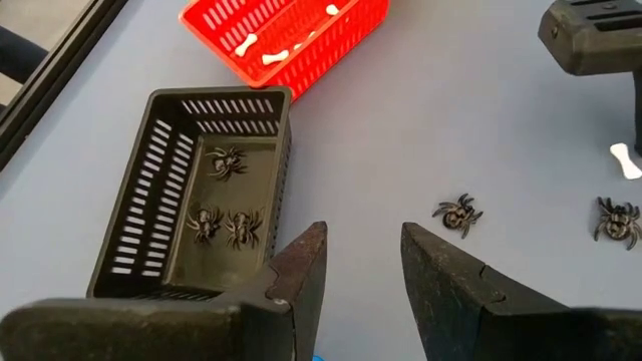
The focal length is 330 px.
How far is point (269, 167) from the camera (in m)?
0.266
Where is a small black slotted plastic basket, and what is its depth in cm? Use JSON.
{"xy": [154, 266], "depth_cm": 24.2}
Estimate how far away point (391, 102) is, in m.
0.264
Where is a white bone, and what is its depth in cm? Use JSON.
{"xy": [253, 38], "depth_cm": 30.7}
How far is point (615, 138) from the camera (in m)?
0.222
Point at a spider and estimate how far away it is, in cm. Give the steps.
Location: (459, 216)
Opposite edges: (446, 228), (468, 199)
Apparent size = √((468 − 446)² + (228 − 199)²) = 36 px
Real size ≈ 2.6 cm
Distance = focal length × real size ÷ apparent size = 330 × 2.6 ÷ 36 = 23.8 cm
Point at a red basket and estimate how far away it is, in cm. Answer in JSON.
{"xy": [222, 20], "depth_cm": 28.7}
